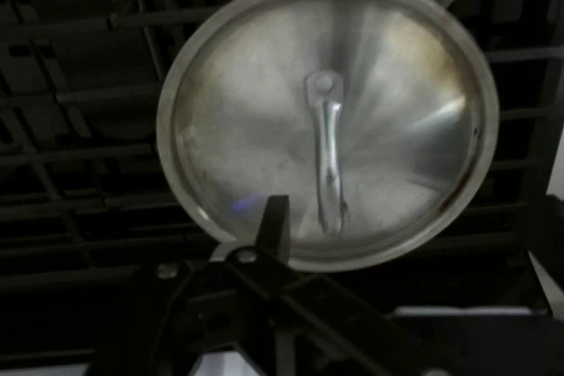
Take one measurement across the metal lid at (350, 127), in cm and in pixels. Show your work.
Actual size ~ 18.6 cm
Edge pixels: (174, 62), (484, 176)
Size in pixels = sqrt((484 - 174)**2 + (176 - 62)**2) = 330 px
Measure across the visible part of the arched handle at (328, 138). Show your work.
Actual size ~ 8.5 cm
Edge pixels: (322, 71), (338, 233)
Size in pixels = sqrt((338 - 322)**2 + (233 - 71)**2) = 163 px
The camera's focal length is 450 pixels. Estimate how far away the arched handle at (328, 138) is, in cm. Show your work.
Depth = focal length * actual size / size in pixels = 450 * 8.5 / 163 = 23.5 cm
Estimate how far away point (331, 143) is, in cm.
22.6
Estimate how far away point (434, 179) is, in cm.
27.5
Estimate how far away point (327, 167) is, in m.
0.23
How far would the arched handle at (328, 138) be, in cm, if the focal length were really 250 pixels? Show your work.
Depth = focal length * actual size / size in pixels = 250 * 8.5 / 163 = 13.0 cm
